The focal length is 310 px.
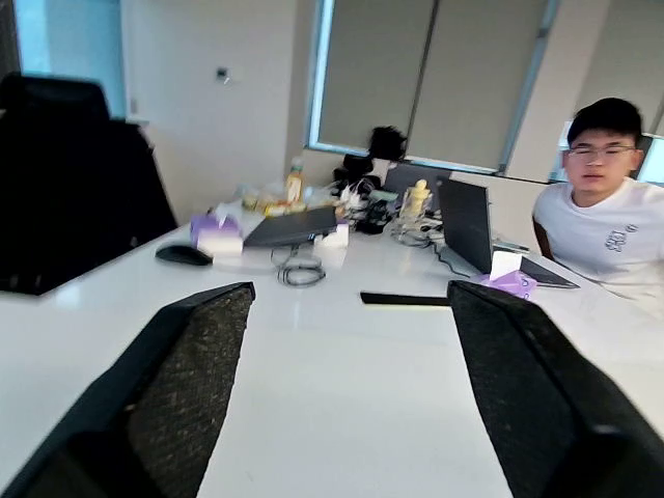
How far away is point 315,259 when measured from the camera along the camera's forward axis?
0.737 metres

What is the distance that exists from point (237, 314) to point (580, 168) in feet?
3.697

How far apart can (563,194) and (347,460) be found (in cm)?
113.9

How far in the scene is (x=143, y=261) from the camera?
1.941 feet

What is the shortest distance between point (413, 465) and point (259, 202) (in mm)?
952

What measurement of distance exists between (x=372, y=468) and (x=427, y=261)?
647 millimetres

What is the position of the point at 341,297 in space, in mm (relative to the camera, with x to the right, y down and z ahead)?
(-2, 52, 577)

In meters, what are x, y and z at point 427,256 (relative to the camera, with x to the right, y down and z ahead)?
(0.243, -0.035, 0.899)

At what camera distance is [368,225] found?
41.60 inches

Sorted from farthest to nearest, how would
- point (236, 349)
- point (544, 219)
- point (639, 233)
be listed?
point (544, 219), point (639, 233), point (236, 349)

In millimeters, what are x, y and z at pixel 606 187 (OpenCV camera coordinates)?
(751, -233, 898)

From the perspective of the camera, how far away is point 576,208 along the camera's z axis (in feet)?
3.277

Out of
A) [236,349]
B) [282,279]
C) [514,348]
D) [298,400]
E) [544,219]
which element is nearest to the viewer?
[514,348]

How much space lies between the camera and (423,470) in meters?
0.277

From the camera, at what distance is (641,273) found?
91.3 centimetres

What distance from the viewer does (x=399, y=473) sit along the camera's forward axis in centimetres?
27.1

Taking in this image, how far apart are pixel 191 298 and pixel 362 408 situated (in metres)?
0.297

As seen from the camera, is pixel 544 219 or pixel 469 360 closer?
pixel 469 360

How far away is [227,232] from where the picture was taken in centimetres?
66.8

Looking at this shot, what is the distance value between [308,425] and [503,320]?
280 mm

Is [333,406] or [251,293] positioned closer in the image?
[251,293]

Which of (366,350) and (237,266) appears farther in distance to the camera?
(237,266)

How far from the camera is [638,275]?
0.920 meters
